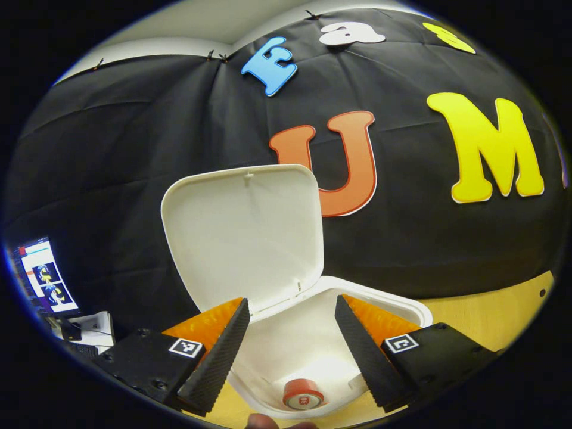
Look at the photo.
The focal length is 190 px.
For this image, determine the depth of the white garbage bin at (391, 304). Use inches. 6.6 in
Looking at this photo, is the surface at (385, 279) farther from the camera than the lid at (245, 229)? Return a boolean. True
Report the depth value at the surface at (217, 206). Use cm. 17.3 cm
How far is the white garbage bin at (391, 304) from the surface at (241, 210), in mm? 202 mm
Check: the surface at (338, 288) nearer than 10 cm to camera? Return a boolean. False
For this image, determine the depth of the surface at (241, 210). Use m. 0.188 m
